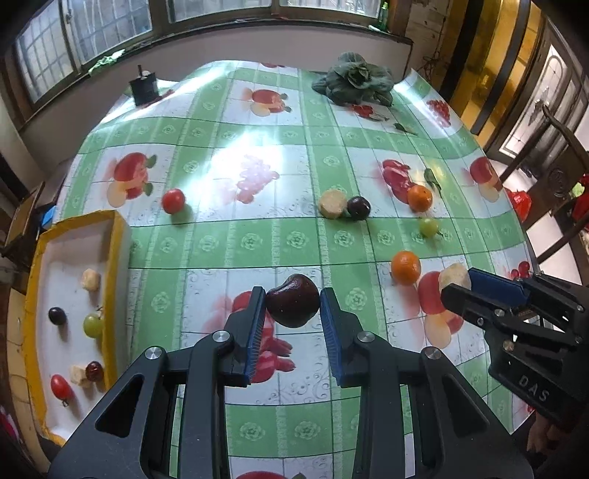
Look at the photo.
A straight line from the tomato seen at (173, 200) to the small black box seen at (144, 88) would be 29.7 centimetres long.
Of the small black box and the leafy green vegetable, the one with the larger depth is the leafy green vegetable.
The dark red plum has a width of 2.8 centimetres.
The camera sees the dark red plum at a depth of 11.0 centimetres.
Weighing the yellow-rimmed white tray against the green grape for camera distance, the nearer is the yellow-rimmed white tray.
